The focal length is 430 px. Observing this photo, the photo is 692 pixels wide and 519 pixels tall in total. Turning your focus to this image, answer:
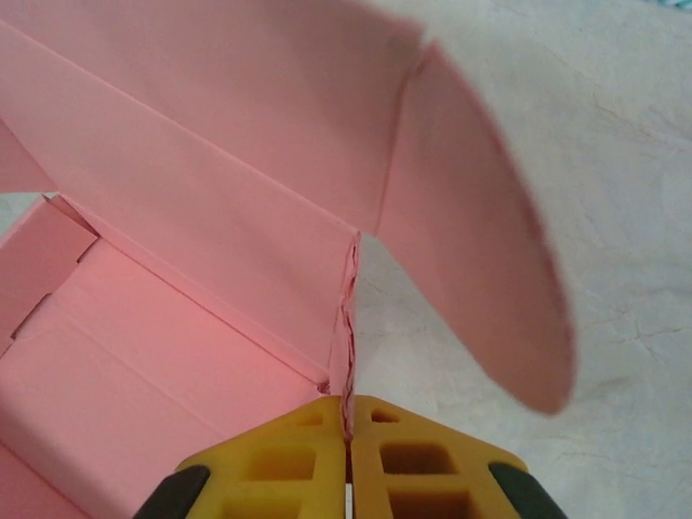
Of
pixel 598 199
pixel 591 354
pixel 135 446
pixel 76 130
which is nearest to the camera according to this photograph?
pixel 76 130

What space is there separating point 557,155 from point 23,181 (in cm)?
26.4

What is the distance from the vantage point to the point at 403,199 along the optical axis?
3.05 inches

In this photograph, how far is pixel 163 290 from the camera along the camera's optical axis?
8.32 inches

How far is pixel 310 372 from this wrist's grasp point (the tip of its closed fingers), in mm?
94

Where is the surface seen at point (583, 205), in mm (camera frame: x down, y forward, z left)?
(-30, 232, -133)

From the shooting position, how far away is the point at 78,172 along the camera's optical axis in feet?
0.518

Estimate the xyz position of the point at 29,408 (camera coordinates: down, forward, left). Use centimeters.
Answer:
(6.7, 19.2, 14.2)

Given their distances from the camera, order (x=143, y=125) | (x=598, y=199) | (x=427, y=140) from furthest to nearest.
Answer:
1. (x=598, y=199)
2. (x=143, y=125)
3. (x=427, y=140)

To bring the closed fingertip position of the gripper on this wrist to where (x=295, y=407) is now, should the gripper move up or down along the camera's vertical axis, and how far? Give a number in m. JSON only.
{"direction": "down", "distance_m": 0.032}

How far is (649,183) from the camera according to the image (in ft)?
0.778

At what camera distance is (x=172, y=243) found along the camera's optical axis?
0.534 feet

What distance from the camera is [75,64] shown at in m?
0.103

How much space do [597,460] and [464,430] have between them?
0.062 m

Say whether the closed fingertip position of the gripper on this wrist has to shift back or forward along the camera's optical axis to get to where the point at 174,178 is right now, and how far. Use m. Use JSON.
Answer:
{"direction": "forward", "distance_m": 0.027}

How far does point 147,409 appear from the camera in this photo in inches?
7.58

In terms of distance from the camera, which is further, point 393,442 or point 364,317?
point 364,317

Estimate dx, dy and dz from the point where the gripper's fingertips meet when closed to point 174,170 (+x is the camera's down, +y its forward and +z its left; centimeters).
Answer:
(-6.0, 2.3, 4.7)

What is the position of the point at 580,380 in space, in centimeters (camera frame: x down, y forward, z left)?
(5.8, 20.5, -11.6)

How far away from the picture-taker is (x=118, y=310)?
0.208 metres

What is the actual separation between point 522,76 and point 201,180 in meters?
0.227

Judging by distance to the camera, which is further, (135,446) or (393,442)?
(135,446)

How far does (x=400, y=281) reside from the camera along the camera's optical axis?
21.8 centimetres

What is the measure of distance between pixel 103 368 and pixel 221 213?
129 mm

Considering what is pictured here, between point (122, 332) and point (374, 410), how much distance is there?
166mm

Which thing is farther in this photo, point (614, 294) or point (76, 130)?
point (614, 294)

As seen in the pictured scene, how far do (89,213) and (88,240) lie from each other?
25 mm
